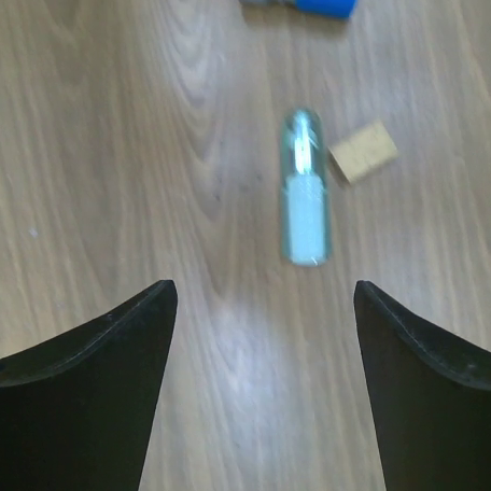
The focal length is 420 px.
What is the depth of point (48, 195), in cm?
24.6
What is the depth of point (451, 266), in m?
0.25
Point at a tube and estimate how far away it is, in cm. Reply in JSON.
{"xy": [305, 195], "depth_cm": 23.1}
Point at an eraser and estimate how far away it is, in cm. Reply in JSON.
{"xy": [364, 152], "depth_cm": 23.3}
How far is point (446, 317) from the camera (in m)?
0.25
